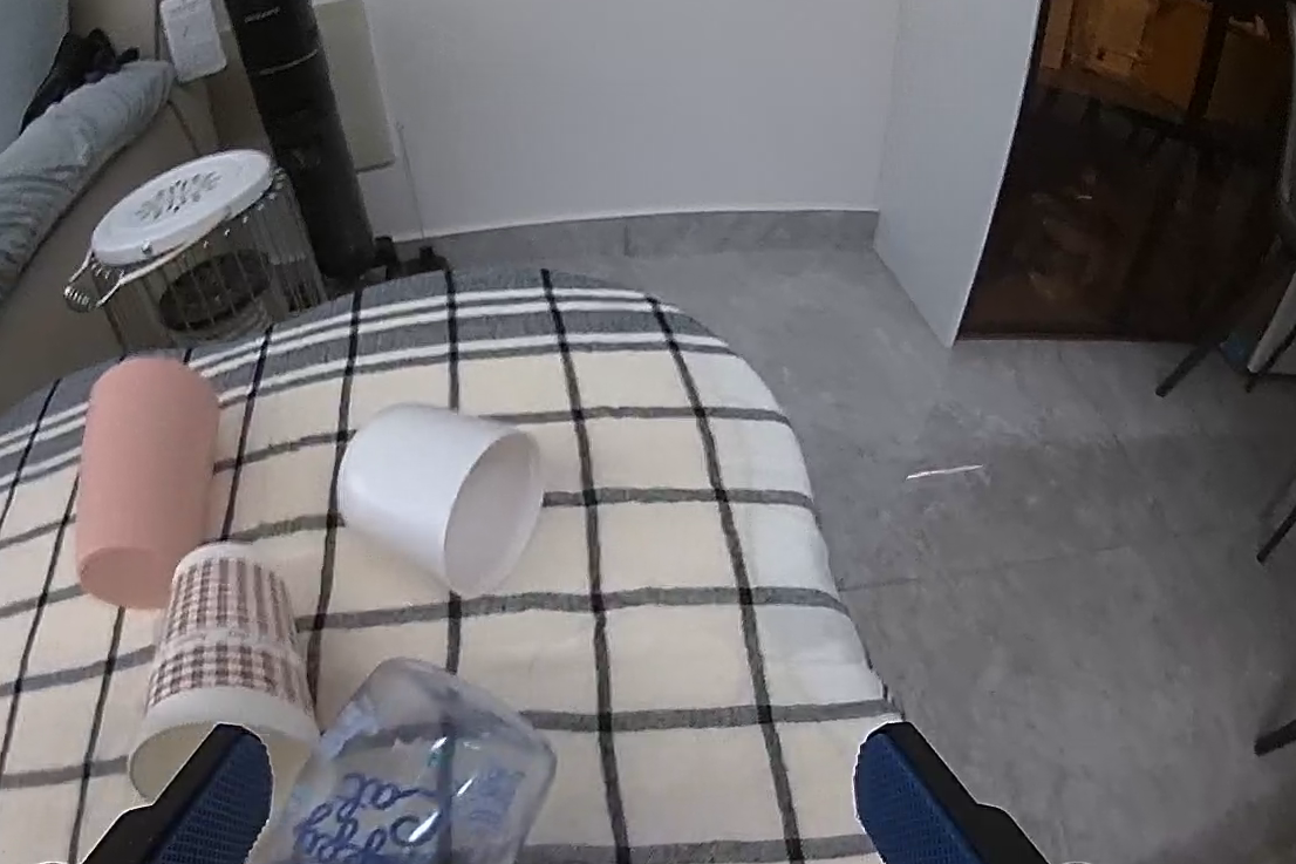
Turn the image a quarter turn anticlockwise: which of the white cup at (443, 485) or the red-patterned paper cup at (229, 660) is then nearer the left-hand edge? the white cup
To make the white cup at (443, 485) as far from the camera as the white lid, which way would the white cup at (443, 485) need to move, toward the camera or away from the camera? away from the camera
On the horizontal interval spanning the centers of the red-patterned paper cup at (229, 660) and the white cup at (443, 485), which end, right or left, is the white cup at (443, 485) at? right
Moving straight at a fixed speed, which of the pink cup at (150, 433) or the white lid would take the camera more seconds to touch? the white lid
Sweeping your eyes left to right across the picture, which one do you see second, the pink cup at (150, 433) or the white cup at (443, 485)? the white cup
